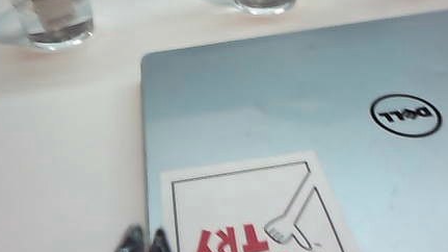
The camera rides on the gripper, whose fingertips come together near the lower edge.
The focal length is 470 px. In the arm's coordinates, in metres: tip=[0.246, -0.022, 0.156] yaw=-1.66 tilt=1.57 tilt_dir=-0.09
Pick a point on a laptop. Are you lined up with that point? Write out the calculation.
Laptop: at (352, 151)
Spot straight below the gripper: below the picture
Offset right in the picture ≈ 0.088 m
Offset up in the picture ≈ 0.148 m
Picture right, in the arm's axes = (cos(yaw), sin(yaw)) = (cos(-1.66), sin(-1.66)) = (-0.089, -0.996)
Picture up, in the arm's axes = (-sin(yaw), cos(yaw)) = (0.996, -0.089)
Move = offset right · picture right + offset up · picture up = 0.088 · (-0.089, -0.996) + 0.148 · (0.996, -0.089) = (0.140, -0.101) m
New position = tip + move = (0.246, -0.022) + (0.140, -0.101) = (0.386, -0.123) m
Length of the move = √(0.140² + (-0.101)²) = 0.173 m
Lined up (within 0.02 m)? 0.173 ≥ 0.02, so no
